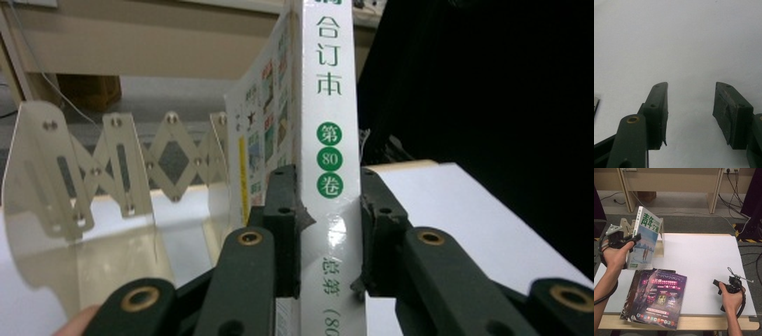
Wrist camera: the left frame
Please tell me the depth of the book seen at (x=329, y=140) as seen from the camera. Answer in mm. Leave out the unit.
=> 96
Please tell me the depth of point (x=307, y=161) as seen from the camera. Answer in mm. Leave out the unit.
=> 94
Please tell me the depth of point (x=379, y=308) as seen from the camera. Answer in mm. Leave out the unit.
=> 345
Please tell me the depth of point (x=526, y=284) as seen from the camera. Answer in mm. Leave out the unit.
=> 421
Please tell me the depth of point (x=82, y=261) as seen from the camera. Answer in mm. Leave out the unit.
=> 318
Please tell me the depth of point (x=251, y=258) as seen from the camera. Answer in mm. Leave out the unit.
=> 65
